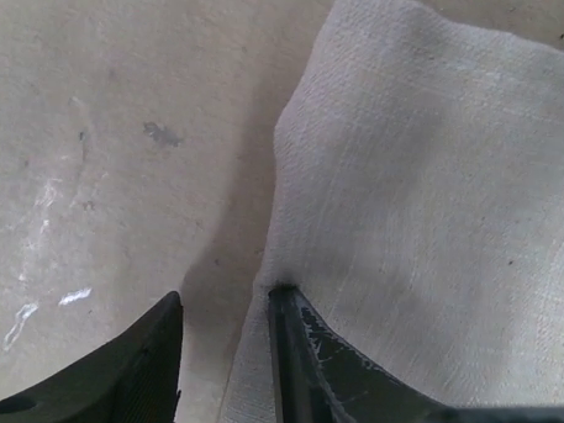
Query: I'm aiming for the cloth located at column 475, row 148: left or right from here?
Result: Right.
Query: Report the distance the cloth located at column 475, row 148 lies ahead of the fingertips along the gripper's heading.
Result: 26 millimetres.
